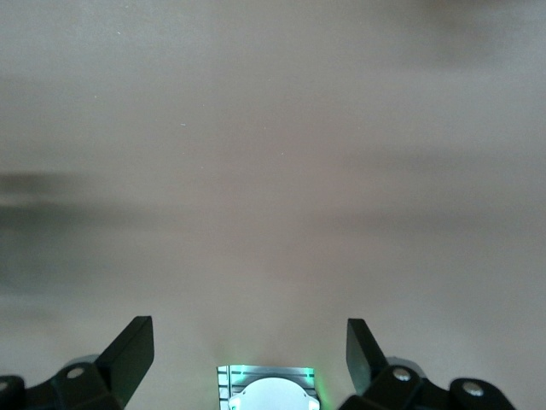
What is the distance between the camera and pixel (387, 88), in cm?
46.7
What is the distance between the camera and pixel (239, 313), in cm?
61.9
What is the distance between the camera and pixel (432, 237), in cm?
55.2
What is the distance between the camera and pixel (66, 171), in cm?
52.3
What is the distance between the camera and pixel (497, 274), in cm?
57.6
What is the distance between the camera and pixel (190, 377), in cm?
68.5
